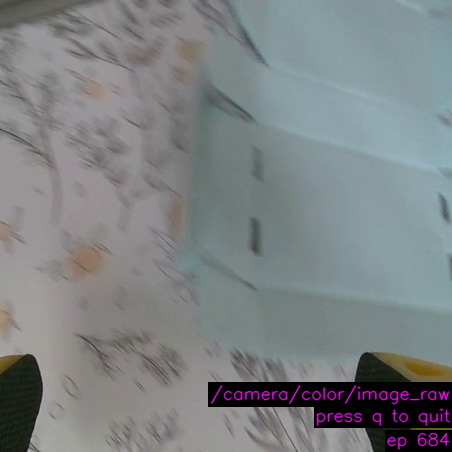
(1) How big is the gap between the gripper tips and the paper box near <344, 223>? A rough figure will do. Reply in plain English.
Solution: The paper box near <344, 223> lies roughly 7 inches from the fingertips.
